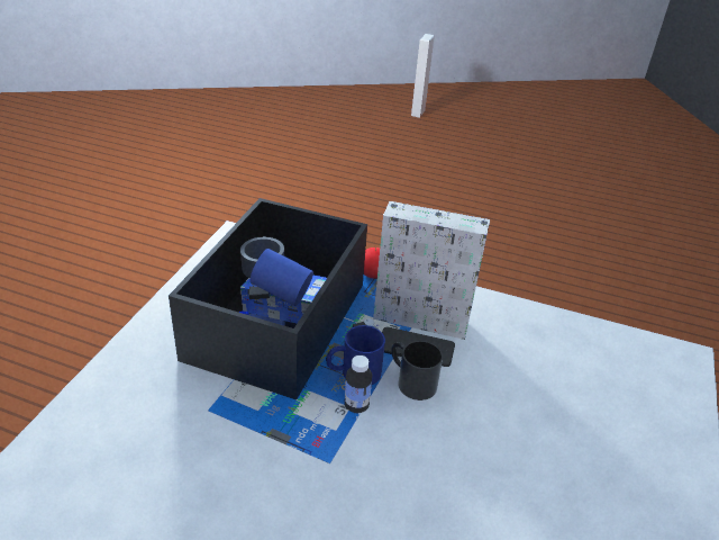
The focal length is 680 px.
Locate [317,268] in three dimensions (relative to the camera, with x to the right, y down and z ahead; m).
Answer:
(-0.098, -0.004, 1.577)

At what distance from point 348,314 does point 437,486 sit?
457mm

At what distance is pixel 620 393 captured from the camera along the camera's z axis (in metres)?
1.354

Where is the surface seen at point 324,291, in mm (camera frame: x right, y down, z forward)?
(-67, 41, 1278)

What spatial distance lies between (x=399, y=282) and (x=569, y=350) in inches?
15.23

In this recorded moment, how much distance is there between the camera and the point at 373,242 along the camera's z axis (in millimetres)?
2805

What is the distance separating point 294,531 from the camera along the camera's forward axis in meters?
1.069

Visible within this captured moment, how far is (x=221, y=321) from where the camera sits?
1.230 metres

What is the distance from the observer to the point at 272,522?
3.538 feet

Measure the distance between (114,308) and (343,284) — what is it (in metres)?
1.298

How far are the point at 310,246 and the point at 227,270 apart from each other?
20.9 centimetres

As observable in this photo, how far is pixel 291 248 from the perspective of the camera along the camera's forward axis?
156.9cm

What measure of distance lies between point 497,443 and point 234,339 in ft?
1.688

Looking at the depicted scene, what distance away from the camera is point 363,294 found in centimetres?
154.8

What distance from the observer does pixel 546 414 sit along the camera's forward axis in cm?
129.8

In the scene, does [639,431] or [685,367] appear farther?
[685,367]

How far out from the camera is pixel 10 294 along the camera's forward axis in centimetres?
241.0

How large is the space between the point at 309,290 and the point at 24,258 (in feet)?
5.583

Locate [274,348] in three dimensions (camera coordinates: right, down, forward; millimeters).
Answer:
(-154, 141, 1222)
